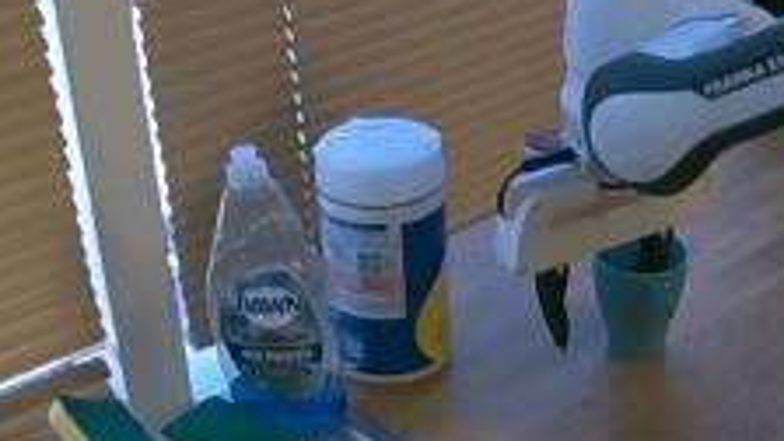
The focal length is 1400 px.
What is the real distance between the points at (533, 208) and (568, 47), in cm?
12.4
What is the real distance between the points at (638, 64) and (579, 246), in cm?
23.3
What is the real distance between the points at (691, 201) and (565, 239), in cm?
12.4
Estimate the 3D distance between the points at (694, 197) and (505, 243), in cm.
17.3
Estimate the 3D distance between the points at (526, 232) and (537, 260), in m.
0.03
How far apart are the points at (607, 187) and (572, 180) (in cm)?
3.1
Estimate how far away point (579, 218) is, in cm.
110.1
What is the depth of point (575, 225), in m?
1.10
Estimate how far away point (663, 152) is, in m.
0.91
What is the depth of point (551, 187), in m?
1.07
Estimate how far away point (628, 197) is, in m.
1.12
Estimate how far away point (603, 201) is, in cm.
110.9
